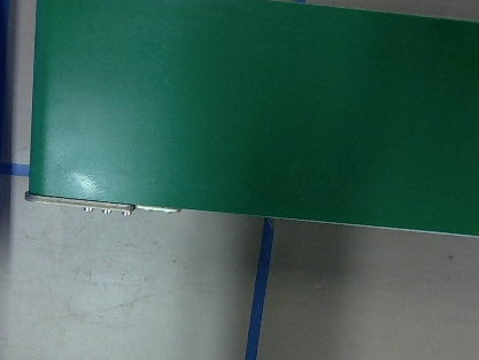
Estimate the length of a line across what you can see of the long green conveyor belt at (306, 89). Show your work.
True size ≈ 14.8 cm
Opposite edges: (294, 218), (314, 6)
Size in pixels = √((314 - 294)² + (218 - 6)²) = 213 px
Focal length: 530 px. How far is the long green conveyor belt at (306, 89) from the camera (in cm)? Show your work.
Depth = focal length · true size / size in pixels = 530 · 14.8 / 213 = 36.8 cm
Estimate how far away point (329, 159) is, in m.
0.38
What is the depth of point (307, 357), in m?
0.48
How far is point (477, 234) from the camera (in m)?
0.39
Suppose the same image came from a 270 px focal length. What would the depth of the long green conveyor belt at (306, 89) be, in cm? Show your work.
Depth = focal length · true size / size in pixels = 270 · 14.8 / 213 = 18.8 cm
